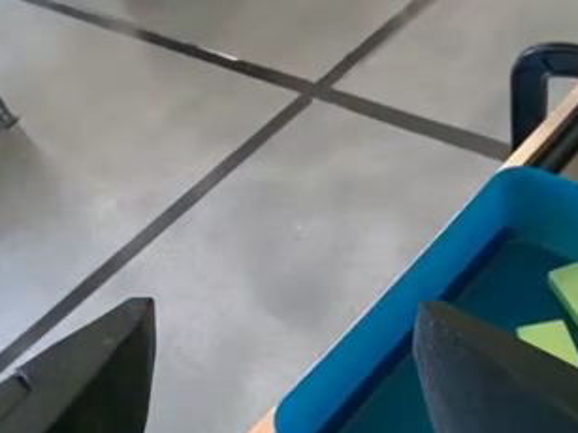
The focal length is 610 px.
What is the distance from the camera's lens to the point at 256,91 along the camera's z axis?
246.7cm

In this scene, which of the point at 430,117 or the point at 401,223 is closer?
the point at 401,223

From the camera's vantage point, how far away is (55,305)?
191.4 centimetres

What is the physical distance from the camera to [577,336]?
0.412 meters

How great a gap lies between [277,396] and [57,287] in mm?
926

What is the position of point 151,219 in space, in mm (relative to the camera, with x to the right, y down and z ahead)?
(-481, 10, 2089)

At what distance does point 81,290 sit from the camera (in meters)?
1.930

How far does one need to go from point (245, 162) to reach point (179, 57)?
0.993m

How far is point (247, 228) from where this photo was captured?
1918 mm

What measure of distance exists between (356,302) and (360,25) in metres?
1.430

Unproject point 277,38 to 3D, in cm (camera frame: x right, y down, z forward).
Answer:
(-5.7, -78.9, 272.3)

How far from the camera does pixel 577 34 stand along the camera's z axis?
7.008ft

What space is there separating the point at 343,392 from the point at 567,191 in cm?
20.2

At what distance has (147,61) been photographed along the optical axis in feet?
9.662

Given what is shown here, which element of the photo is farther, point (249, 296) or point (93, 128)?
point (93, 128)

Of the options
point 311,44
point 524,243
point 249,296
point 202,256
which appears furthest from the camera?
point 311,44

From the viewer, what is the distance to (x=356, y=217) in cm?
182.4

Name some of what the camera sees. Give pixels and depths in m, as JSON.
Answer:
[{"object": "blue tray", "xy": [388, 388], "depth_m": 0.420}]
